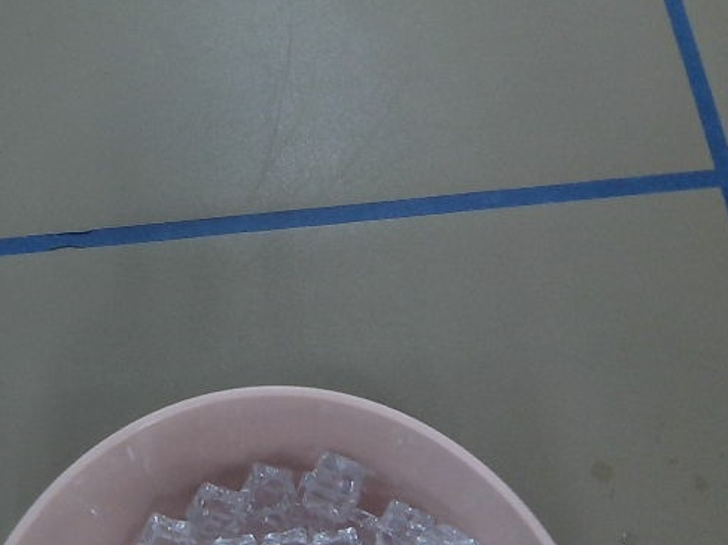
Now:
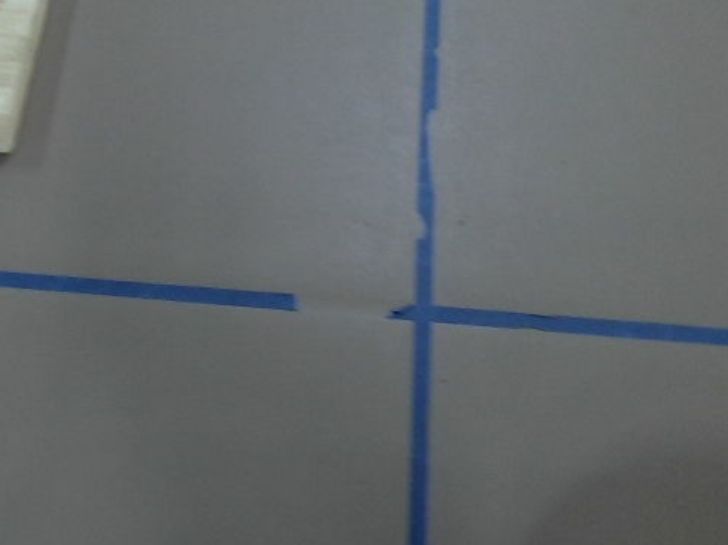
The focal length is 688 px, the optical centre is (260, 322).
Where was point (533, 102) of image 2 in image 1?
[77, 20]
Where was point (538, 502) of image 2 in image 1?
[67, 428]
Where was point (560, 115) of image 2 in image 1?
[104, 29]
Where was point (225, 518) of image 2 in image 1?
out of view
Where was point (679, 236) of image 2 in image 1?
[222, 131]
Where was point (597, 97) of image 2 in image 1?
[143, 6]
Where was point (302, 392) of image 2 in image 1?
out of view
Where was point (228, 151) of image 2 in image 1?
out of view
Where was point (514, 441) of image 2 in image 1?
[45, 369]
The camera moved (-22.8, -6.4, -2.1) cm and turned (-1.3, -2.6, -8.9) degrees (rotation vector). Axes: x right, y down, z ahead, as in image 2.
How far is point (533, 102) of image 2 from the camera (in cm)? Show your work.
Same point in image 1: (77, 20)
Lens distortion: small
Corrected for the turn = (77, 20) rotated by (1.3, 2.6, 8.9) degrees = (158, -18)
Shift in x = 158 - 533 = -375 px
Pixels from centre = 158 - 260 = -102 px
Depth = (focal length * move right - pixels from centre * move ahead) / shift = (688 * (-22.8) - (-102) * (-2.1)) / (-375) = (-15686.4 - 214.2) / (-375) = -15900.6 / (-375) = 42.4 cm
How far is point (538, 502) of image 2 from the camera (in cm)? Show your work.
Same point in image 1: (67, 428)
Lens distortion: small
Corrected for the turn = (67, 428) rotated by (1.3, 2.6, 8.9) degrees = (88, 383)
Shift in x = 88 - 538 = -450 px
Pixels from centre = 88 - 260 = -172 px
Depth = (focal length * move right - pixels from centre * move ahead) / shift = (688 * (-22.8) - (-172) * (-2.1)) / (-450) = (-15686.4 - 361.2) / (-450) = -16047.6 / (-450) = 35.7 cm
